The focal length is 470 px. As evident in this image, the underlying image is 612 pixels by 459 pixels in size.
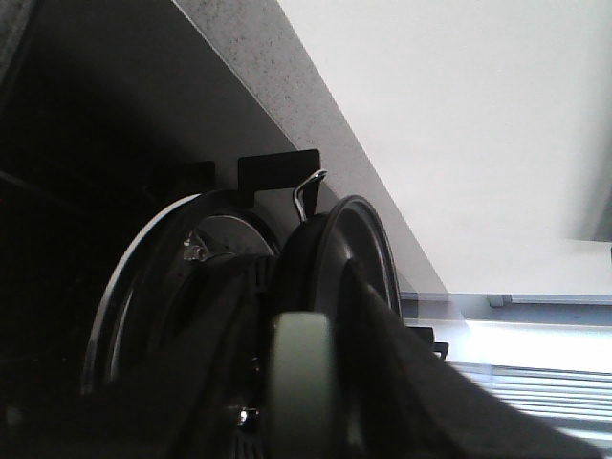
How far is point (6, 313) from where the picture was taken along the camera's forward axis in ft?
0.518

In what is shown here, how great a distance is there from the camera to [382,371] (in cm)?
8.3

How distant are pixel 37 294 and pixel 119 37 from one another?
4.62 inches

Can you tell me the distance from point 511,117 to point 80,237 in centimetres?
43.6

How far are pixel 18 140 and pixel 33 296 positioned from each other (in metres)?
0.056

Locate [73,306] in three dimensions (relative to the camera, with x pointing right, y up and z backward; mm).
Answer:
(-90, -38, -182)

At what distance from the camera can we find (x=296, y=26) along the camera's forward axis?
400mm

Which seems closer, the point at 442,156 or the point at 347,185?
the point at 347,185

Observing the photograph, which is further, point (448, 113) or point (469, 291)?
point (469, 291)

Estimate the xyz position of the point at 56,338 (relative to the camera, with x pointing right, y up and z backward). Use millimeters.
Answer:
(-92, -48, -174)

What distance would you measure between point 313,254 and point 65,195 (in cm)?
10.0

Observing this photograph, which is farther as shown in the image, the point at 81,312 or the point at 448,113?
the point at 448,113

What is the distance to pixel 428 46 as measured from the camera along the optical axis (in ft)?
1.317

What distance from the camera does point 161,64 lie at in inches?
9.42

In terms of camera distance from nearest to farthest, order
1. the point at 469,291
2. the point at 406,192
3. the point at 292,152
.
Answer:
the point at 292,152
the point at 406,192
the point at 469,291

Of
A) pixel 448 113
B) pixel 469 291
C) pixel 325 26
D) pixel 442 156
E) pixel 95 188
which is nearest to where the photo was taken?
pixel 95 188

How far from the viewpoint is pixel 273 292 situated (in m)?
0.188

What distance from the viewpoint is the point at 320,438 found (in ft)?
0.281

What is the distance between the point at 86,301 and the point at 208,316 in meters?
0.112

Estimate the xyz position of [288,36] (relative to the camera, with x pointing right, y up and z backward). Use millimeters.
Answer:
(-16, 143, -393)

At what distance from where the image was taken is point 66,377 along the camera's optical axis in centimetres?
17.7

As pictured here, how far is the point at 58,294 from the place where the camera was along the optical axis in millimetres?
177
